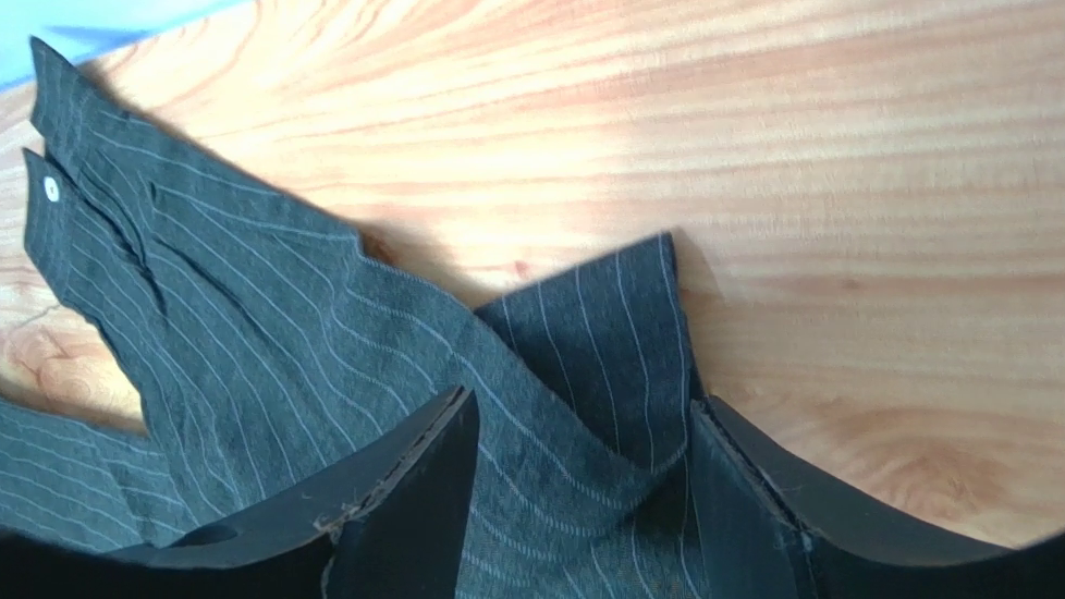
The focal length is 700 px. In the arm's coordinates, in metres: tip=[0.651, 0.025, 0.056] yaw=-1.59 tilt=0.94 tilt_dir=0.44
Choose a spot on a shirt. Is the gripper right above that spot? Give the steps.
Shirt: pixel (599, 345)
Going straight down, the gripper lands at: (633, 390)
Gap right in the image ≈ -0.010 m
Gap up in the image ≈ 0.011 m
Image right, in the arm's axes = (cos(yaw), sin(yaw)) = (cos(-1.59), sin(-1.59)) = (-0.019, -1.000)
Image up, in the arm's axes = (-sin(yaw), cos(yaw)) = (1.000, -0.019)
Move = gap right × image right + gap up × image up = -0.010 × (-0.019, -1.000) + 0.011 × (1.000, -0.019) = (0.011, 0.010) m
Target = tip + move = (0.651, 0.025) + (0.011, 0.010) = (0.662, 0.035) m
Length of the move = √(0.011² + 0.010²) = 0.015 m
Lined up (within 0.02 m)? 0.015 < 0.02, so yes
